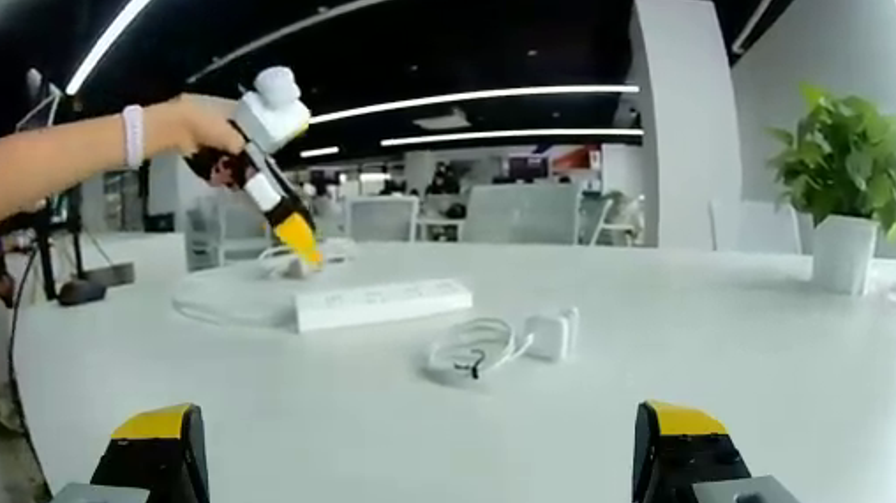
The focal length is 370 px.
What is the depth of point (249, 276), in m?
0.66
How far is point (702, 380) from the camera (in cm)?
20.2
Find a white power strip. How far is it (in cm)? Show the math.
Position in the image: (388, 302)
Opposite edges: (297, 313), (471, 293)
Span in pixels = √((471 - 297)² + (313 - 293)²) = 175 px
Real span ≈ 19.6 cm
Depth = focal length × real span / span in pixels = 370 × 19.6 / 175 = 41.4 cm
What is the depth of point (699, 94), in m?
1.90
